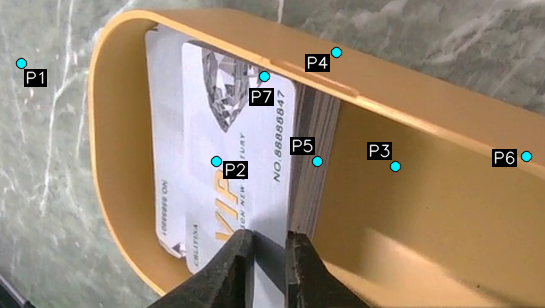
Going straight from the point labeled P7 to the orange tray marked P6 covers 6.7 centimetres.
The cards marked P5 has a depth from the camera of 15.8 centimetres.
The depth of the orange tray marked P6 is 8.6 centimetres.
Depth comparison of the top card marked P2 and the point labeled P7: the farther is the top card marked P2.
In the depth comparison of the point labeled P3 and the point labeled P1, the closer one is the point labeled P3.
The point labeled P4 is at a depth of 13.4 centimetres.
